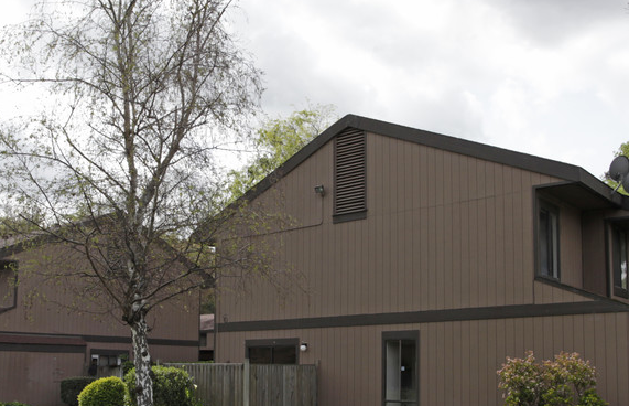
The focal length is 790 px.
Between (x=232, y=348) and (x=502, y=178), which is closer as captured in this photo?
(x=502, y=178)

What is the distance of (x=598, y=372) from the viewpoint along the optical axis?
48.0ft

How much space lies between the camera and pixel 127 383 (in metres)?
16.5

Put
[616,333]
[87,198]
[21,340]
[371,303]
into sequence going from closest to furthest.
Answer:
[87,198] < [616,333] < [371,303] < [21,340]

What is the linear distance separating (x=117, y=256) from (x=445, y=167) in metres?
8.98

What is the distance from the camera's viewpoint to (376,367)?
17.7m

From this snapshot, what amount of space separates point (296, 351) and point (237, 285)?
5765 millimetres

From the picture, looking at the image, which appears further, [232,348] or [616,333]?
[232,348]

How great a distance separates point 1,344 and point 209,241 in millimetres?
15045

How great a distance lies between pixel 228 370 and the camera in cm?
1734

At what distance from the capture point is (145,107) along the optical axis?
426 inches

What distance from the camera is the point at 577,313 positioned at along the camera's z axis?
49.7ft

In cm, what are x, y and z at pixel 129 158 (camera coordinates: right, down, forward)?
(-255, -61, 1071)

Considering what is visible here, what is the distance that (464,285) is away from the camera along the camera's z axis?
16.8 meters

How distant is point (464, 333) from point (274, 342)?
5140 millimetres

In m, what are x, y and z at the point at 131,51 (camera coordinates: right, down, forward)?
(-2.54, -2.09, 10.90)

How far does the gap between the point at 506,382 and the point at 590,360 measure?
5.12ft

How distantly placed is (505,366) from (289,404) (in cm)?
514

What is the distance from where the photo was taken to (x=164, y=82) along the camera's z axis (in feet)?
35.9

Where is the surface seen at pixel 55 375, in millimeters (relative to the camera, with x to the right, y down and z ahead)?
(-8250, 5485, 24202)

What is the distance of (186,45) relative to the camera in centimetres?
1105

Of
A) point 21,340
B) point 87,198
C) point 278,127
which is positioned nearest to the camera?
point 87,198

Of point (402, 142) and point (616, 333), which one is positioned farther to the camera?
point (402, 142)
